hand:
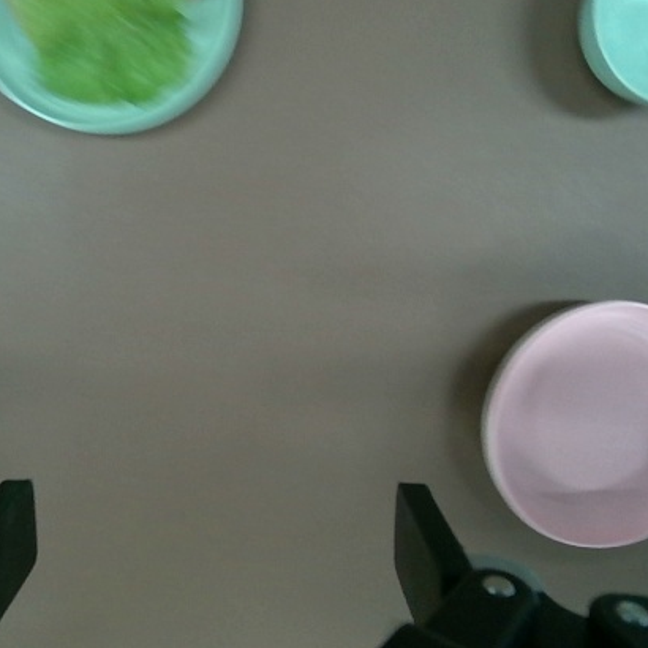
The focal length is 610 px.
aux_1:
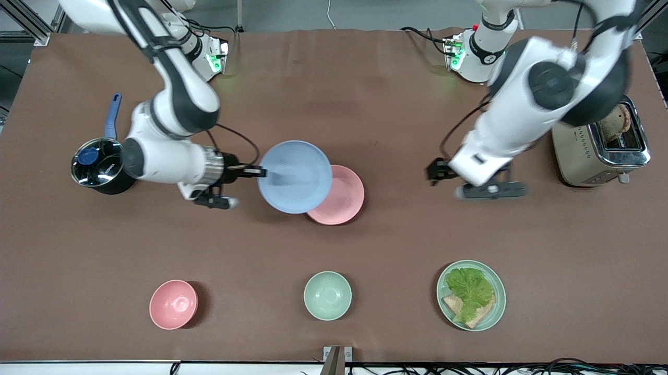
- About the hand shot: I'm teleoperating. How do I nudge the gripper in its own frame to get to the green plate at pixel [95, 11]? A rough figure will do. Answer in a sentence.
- Along the gripper's own axes, the green plate at pixel [95, 11] is offset from the fingertips by 10 cm left, 23 cm up and 28 cm forward.
